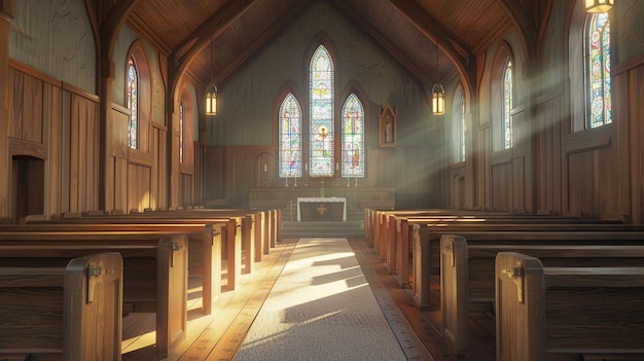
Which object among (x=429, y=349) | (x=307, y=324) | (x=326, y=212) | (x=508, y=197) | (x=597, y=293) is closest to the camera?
(x=597, y=293)

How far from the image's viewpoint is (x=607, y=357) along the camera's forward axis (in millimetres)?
1971

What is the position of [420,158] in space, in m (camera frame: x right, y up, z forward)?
(2.97, 0.65, 16.44)

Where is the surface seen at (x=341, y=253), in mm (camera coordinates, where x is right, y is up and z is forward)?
(310, -1190, 8844)

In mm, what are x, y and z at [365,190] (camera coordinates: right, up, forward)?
(1229, -289, 15258)

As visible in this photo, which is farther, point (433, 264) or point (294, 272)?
point (294, 272)

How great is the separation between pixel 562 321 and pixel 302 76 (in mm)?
15020

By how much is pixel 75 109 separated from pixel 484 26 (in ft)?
26.8

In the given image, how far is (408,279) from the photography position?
5754mm

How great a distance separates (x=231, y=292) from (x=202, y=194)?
36.0 feet

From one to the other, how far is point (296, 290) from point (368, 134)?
11454mm

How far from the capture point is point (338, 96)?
16.5 meters

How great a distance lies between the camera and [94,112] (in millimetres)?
9250

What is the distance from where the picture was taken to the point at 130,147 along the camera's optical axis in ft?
35.3

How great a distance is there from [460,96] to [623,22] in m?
8.26

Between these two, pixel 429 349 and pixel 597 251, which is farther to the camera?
pixel 429 349

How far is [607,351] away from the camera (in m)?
1.98

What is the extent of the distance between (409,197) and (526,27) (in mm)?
7589

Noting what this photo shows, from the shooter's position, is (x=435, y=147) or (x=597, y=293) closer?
(x=597, y=293)

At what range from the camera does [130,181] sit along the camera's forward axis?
1061 centimetres

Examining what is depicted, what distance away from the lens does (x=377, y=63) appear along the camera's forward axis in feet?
53.9

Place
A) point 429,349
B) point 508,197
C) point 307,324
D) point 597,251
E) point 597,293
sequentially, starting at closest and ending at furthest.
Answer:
point 597,293 < point 597,251 < point 429,349 < point 307,324 < point 508,197

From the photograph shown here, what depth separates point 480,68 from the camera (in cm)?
1259
